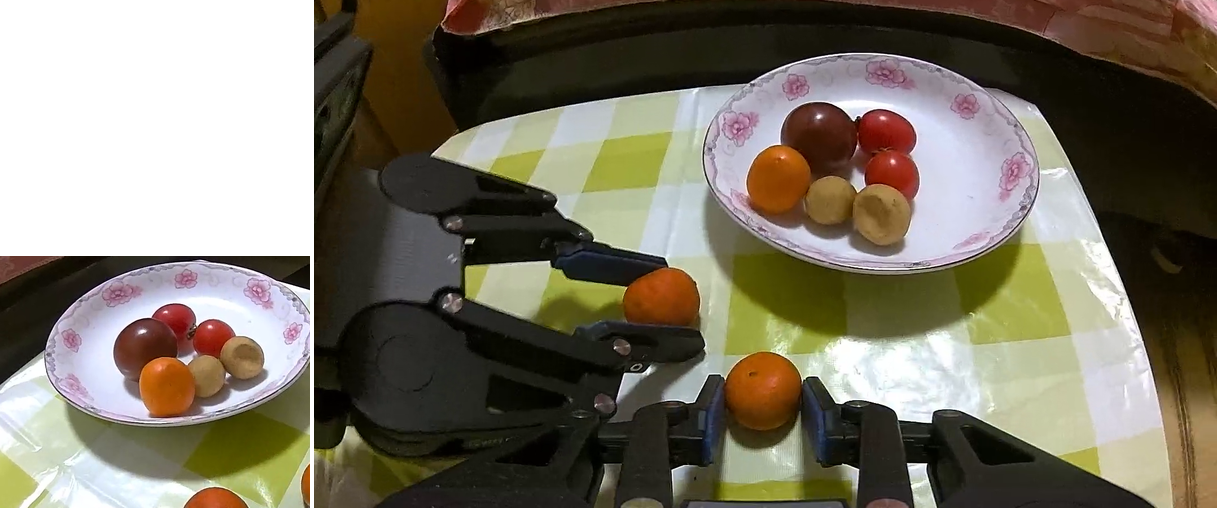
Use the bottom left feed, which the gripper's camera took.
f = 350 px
### Say the depth of the white floral plate near <257, 299>. Give it in cm. Round it. Say it as you would aloud.
Twenty-six centimetres

### how far away is point <6, 350> from the camera in this shot
Give it in cm. Round it. Say it as you would aloud.
Twenty-six centimetres

### is point <93, 347> further away than 20 centimetres from cam
Reply YES or NO.
YES

### Depth estimate for point <192, 287>, please. Give it in cm. Round it. Say it as you would aloud.
Twenty-nine centimetres

### Is distance camera to point <203, 453> smaller than 30 centimetres? Reply YES or NO.
YES

### how about point <120, 317>, is it farther than 69 centimetres from the camera
Reply YES or NO.
NO

### how far away is the white floral plate near <257, 299> from point <6, 350>
Give it in cm. Round it. Say it as you would aloud.
Twenty centimetres

